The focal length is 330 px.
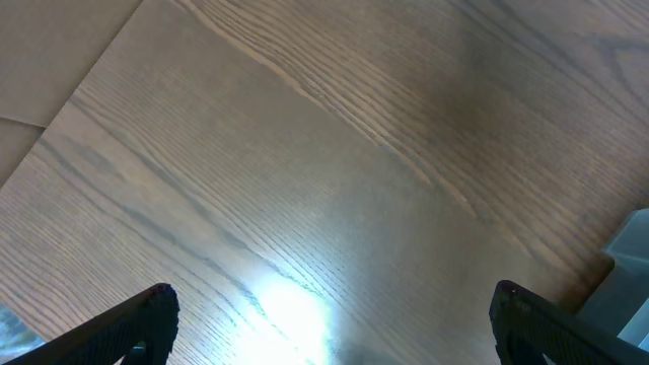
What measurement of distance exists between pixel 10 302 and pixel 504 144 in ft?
2.130

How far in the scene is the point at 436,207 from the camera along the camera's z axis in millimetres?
386

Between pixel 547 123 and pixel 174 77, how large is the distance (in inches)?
18.25

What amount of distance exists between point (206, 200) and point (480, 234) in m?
0.331

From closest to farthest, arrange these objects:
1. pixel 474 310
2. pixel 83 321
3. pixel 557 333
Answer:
1. pixel 557 333
2. pixel 474 310
3. pixel 83 321

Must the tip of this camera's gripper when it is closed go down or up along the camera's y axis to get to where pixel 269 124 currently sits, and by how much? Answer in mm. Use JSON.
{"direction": "up", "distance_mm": 107}

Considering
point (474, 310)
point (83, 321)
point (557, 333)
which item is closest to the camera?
point (557, 333)

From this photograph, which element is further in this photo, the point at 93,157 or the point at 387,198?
the point at 93,157

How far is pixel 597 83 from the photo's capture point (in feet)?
1.249

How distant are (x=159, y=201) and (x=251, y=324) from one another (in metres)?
0.192

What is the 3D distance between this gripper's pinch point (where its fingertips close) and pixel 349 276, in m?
0.304

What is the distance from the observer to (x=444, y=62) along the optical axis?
15.70 inches

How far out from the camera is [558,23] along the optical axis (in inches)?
15.36

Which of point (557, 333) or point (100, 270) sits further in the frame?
point (100, 270)

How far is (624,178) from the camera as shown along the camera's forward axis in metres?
0.370

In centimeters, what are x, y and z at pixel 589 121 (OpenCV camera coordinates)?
(30.5, -7.2, 37.8)

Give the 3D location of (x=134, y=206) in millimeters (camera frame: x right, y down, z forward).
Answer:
(-246, 30, 418)

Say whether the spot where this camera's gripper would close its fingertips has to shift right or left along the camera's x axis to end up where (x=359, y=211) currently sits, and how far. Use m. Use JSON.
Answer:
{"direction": "right", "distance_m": 0.039}

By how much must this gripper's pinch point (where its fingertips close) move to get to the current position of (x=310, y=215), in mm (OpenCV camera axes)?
(-19, 5, 303)

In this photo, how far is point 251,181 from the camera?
0.407m

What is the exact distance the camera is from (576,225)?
0.371 m

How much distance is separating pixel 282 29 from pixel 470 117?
0.257 m

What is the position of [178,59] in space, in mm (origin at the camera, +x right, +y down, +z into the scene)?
(-194, -162, 429)

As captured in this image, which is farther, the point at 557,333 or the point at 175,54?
the point at 175,54

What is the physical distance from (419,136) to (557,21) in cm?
21.5

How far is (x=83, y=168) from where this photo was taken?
0.428m

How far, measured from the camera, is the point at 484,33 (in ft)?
1.303
